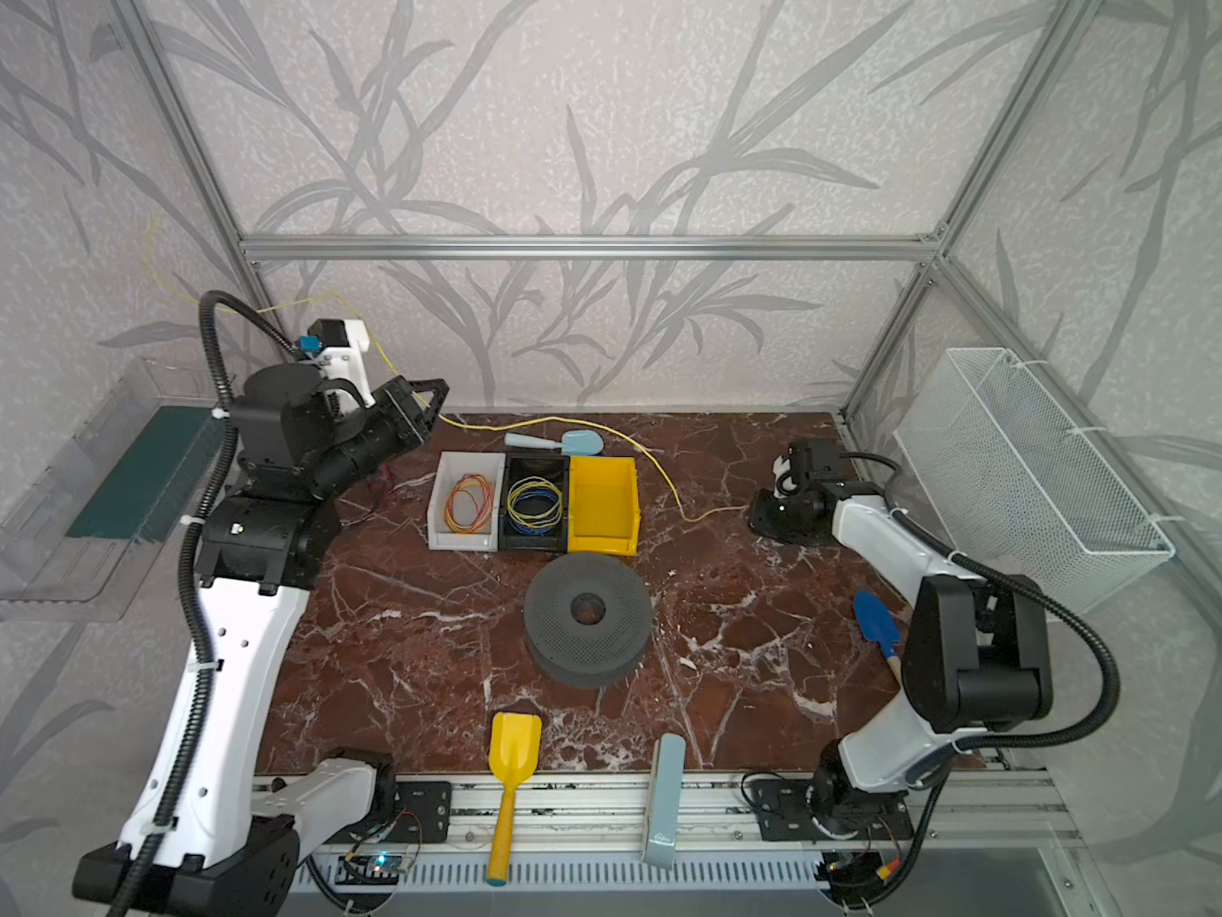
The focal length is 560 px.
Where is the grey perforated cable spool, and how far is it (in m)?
(622, 635), 0.847 m
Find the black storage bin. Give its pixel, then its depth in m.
(547, 465), 1.081 m
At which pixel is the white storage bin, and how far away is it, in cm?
(466, 503), 103.9 cm
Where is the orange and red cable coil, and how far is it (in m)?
(468, 507), 1.013 m
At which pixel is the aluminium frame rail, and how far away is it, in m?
(909, 250), 0.967 m
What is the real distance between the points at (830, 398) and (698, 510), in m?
0.45
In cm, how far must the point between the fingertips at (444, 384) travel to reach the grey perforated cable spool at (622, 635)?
46.9
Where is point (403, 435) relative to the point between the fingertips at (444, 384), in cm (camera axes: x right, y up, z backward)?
-2.3, -6.0, 8.1
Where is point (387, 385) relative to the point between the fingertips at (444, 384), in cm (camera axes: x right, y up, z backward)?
-3.2, -1.4, 10.2
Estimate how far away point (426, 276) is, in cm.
103.5
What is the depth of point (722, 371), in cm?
121.3
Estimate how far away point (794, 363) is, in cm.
119.7
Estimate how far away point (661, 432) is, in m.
1.21
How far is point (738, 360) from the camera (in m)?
1.19
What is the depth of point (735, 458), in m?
1.16
